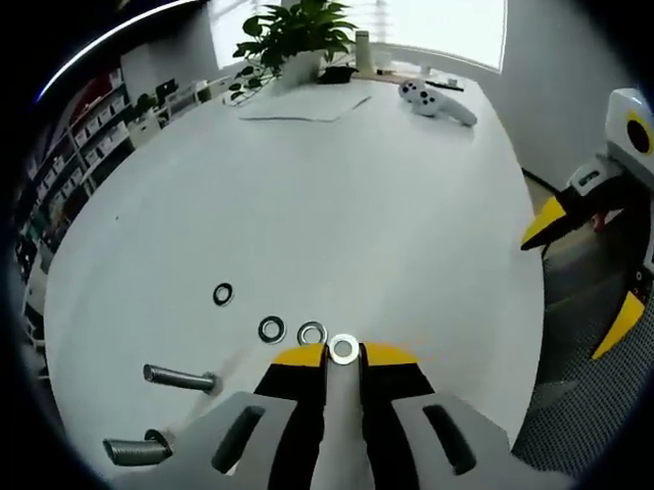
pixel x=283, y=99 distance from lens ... 45.0cm
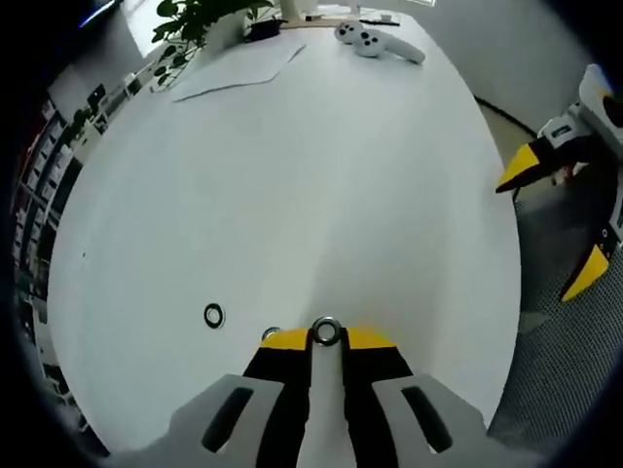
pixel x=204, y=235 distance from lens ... 15.5cm
